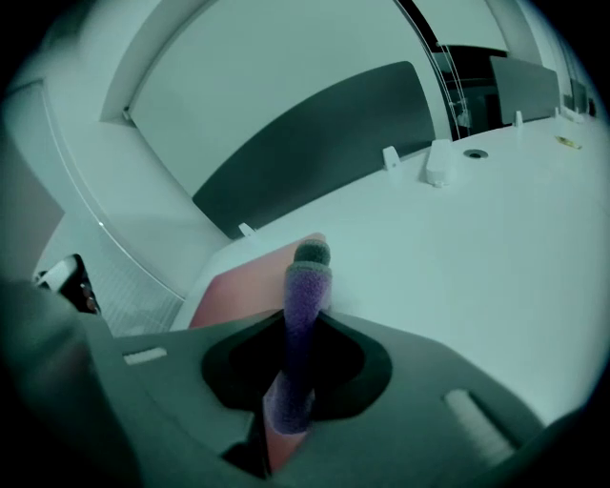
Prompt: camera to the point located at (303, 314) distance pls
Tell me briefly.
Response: The point located at (303, 314) sits 8.5 cm from the camera.

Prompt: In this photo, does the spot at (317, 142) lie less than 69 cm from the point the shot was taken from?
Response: Yes

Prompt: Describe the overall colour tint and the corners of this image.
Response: Greenish tint, dark corners

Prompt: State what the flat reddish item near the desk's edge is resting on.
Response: The white desk

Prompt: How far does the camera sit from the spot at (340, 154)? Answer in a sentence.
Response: Along the camera's viewing axis, the spot at (340, 154) is 34.5 cm out.

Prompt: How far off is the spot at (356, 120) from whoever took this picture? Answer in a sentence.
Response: The distance between the lens and the spot at (356, 120) is 28.1 cm.

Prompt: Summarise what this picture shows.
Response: A wide-angle view from a gripper shows a fuzzy purple object with a dark end in front of a white desk with a grey divider panel and a flat reddish item on it.

